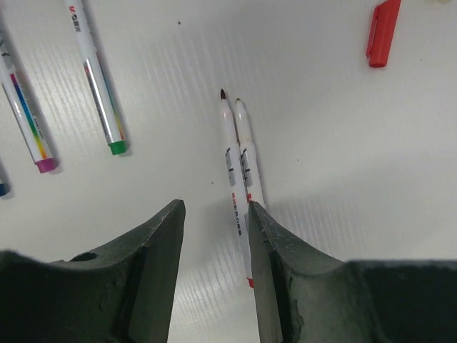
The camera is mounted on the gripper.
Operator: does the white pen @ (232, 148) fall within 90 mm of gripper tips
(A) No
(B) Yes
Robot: (B) Yes
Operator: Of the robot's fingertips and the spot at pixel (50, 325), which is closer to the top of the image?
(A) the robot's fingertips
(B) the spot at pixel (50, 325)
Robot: (A) the robot's fingertips
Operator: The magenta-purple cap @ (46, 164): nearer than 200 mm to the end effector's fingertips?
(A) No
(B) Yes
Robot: (B) Yes
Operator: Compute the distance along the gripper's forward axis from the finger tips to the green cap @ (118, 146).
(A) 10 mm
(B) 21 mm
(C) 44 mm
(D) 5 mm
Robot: (C) 44 mm
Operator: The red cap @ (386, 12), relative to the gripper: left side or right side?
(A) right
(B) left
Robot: (A) right
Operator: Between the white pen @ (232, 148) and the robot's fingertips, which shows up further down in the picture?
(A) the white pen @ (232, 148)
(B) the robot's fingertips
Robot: (B) the robot's fingertips
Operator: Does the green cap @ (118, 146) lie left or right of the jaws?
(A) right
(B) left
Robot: (B) left
